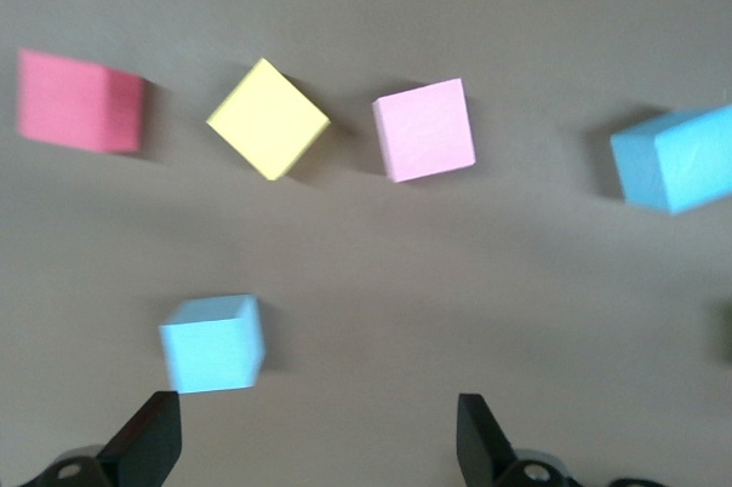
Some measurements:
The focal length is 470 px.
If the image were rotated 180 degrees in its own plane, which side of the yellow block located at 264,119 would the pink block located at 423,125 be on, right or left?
left
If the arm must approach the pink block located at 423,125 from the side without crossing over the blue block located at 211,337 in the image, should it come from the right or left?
right
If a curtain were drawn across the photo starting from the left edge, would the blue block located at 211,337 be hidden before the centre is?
yes
